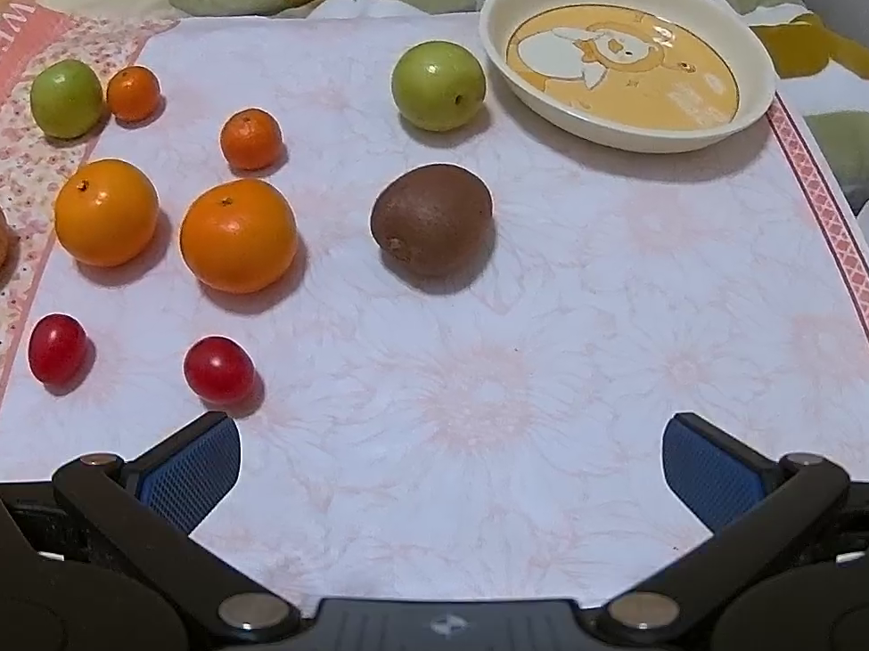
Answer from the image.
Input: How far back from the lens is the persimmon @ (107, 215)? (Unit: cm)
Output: 30.3 centimetres
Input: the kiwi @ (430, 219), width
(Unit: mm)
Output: 53 millimetres
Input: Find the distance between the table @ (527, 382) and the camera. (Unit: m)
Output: 0.295 metres
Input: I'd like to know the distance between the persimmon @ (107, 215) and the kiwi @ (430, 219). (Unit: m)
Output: 0.162 metres
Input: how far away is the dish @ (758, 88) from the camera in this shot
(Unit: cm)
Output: 39.6 centimetres
